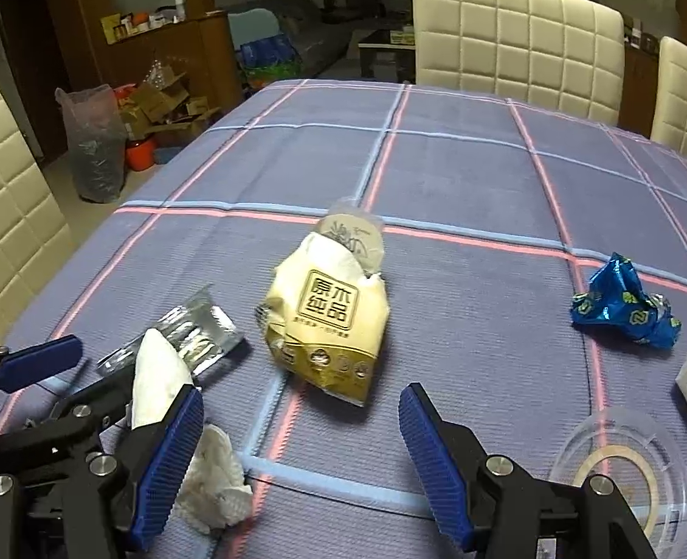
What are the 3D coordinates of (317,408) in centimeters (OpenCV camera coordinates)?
(-1.0, 5.5, 15.4)

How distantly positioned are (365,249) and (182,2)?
237.0 centimetres

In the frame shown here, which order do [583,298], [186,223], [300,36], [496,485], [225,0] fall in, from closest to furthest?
[496,485] → [583,298] → [186,223] → [225,0] → [300,36]

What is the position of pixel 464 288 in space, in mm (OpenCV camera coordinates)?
(68, 4, 203)

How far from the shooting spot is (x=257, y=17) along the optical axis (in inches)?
84.52

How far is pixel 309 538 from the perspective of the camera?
0.11 metres

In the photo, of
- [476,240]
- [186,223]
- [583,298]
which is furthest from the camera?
[186,223]

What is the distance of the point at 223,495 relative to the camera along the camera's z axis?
0.11m

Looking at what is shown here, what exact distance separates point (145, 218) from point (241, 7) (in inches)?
163.25

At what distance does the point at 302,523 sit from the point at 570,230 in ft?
0.84

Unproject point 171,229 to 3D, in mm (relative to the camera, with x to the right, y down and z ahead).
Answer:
(-126, -39, 255)

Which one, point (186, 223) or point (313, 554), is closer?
point (313, 554)

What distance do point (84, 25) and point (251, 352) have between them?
2.73 m

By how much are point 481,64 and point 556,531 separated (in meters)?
0.65

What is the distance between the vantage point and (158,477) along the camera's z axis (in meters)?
0.07

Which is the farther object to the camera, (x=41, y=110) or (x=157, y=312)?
(x=41, y=110)

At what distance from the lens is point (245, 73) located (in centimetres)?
220.2

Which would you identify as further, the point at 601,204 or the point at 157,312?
the point at 601,204

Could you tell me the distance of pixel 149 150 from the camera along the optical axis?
79.84 inches

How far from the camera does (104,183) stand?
1.81 m

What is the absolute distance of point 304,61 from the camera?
9.387 feet

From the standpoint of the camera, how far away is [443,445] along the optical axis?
0.08 metres

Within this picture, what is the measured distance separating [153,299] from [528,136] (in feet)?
1.31
